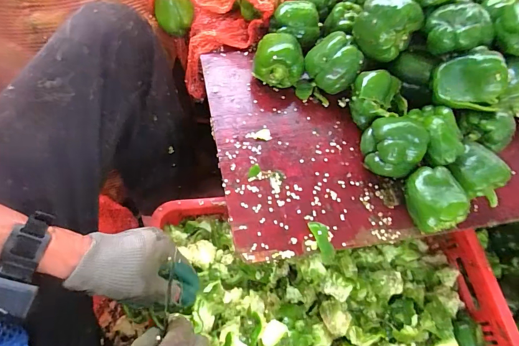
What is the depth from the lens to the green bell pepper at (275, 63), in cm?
56.9
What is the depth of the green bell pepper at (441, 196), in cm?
48.5
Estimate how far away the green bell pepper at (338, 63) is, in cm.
55.0
